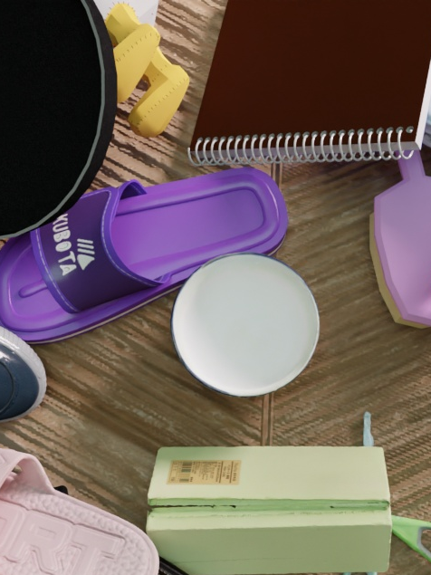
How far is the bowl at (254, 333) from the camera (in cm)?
68.2
